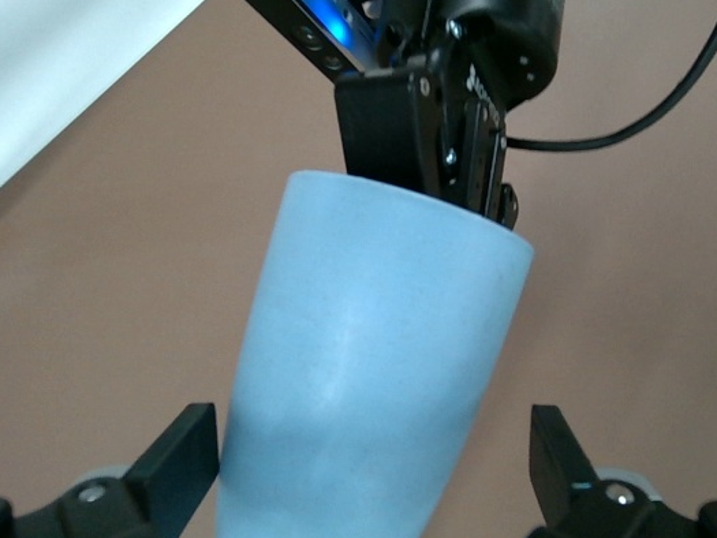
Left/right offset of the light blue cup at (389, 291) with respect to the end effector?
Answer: 0.6 cm to the right
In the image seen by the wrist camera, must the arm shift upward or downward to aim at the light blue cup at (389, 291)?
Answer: up
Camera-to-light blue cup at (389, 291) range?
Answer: roughly 12.4 cm
